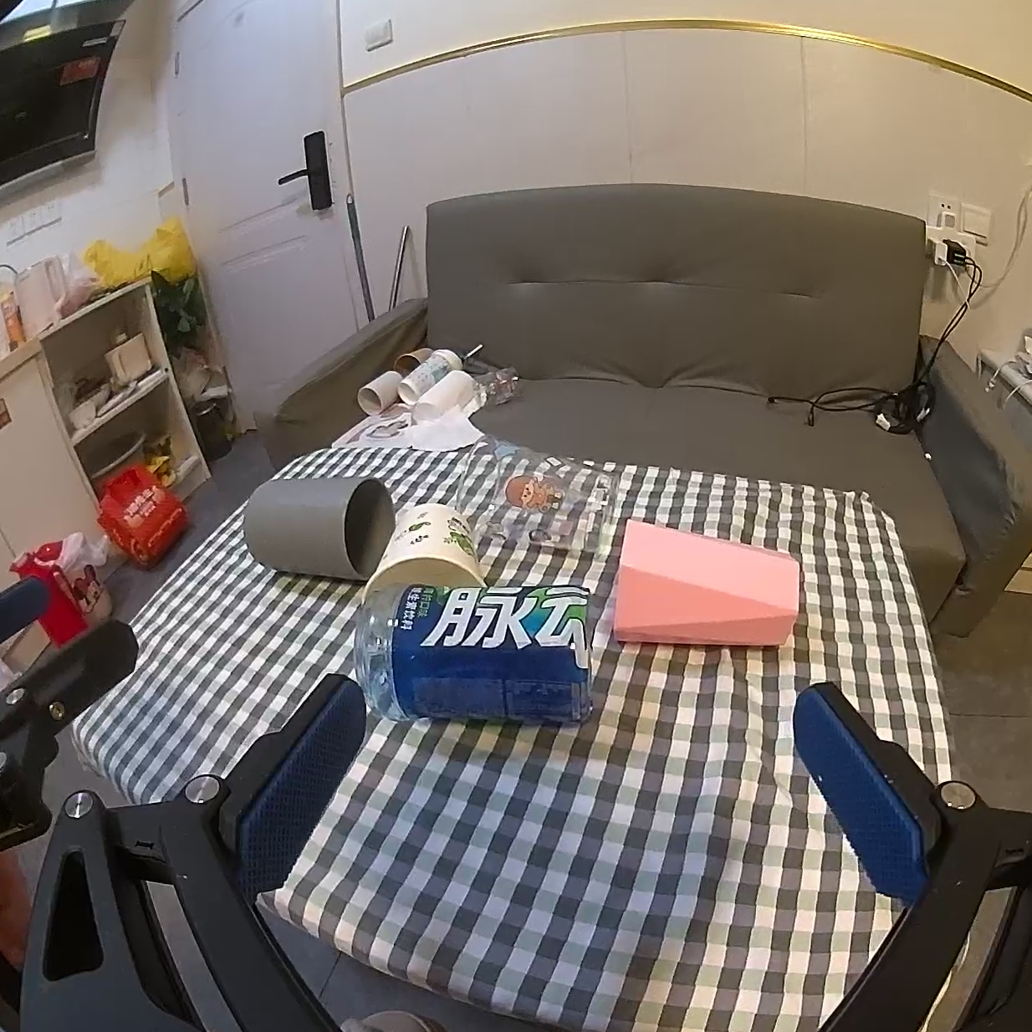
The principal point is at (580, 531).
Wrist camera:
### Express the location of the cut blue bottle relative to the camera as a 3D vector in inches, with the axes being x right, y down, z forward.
(-1.7, 2.1, 8.6)

